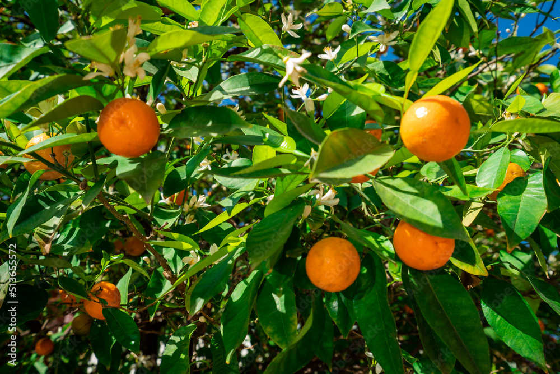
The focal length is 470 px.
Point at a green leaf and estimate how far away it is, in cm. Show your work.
Location: (421, 206)
Endpoints: (374, 178), (469, 236)
Apparent size = √((469 − 374)² + (236 − 178)²) = 111 px
Actual size ≈ 10.6 cm
Depth = focal length × actual size / apparent size = 470 × 10.6 / 111 = 44.9 cm
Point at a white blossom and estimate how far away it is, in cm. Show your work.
Location: (294, 68)
Endpoints: (281, 86), (304, 50)
Apparent size = √((304 − 281)² + (86 − 50)²) = 43 px
Actual size ≈ 4.4 cm
Depth = focal length × actual size / apparent size = 470 × 4.4 / 43 = 48.1 cm
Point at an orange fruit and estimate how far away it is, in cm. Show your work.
Location: (435, 128)
Endpoints: (401, 137), (469, 119)
Apparent size = √((469 − 401)² + (137 − 119)²) = 70 px
Actual size ≈ 6.5 cm
Depth = focal length × actual size / apparent size = 470 × 6.5 / 70 = 43.6 cm
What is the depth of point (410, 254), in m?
0.489
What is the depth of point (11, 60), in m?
0.461
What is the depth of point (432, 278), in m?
0.530
